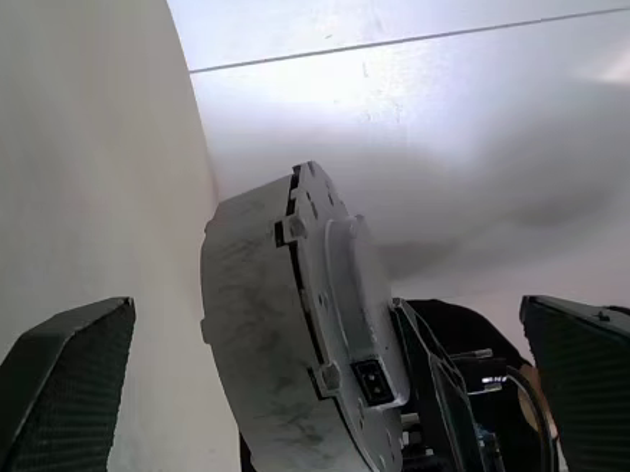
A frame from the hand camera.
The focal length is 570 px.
Distance from camera to pixel (10, 242): does it exceed 8.8 inches? Answer in JSON.
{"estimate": false}
Check whether the distance from the camera to pixel (38, 226) exceeds 10 inches. Answer in JSON.
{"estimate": false}
What's the straight distance from pixel (429, 336) over to pixel (226, 222) (inches)? Answer in JSON.
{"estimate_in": 3.1}
Could you work out the distance between pixel (99, 415) and pixel (10, 242) (inches)? Answer in JSON.
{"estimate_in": 4.3}
Quick one: pixel (324, 397) or pixel (429, 336), which is farther out from the camera? Answer in JSON.
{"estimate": "pixel (429, 336)"}
Which of pixel (435, 432) and pixel (99, 415) is at the greater distance from the camera? Answer in JSON.
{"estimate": "pixel (435, 432)"}
Measure pixel (38, 226) to pixel (435, 432), straight line. I need it in inches. Answer in JSON.
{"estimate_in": 5.9}
